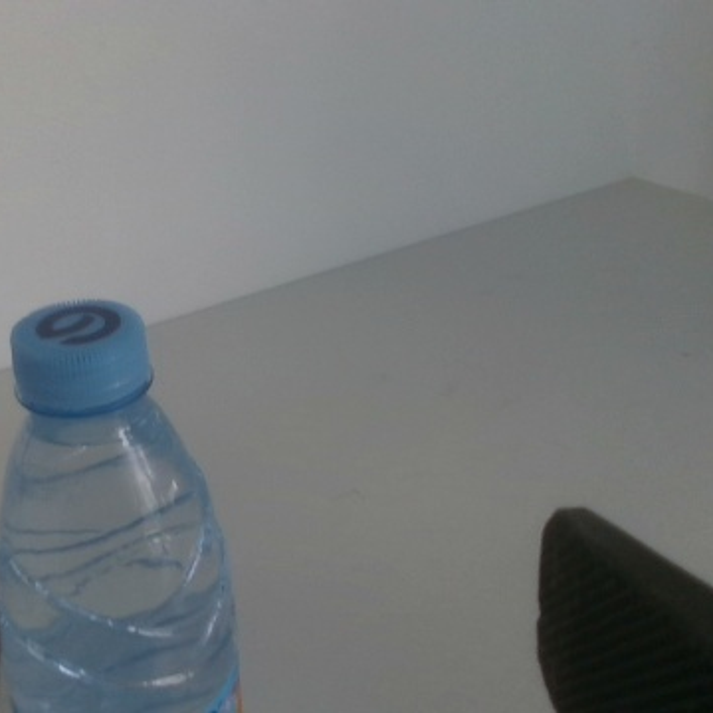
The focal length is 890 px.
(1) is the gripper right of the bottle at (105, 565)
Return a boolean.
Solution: True
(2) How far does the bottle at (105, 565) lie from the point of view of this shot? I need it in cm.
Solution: ~21.8 cm.
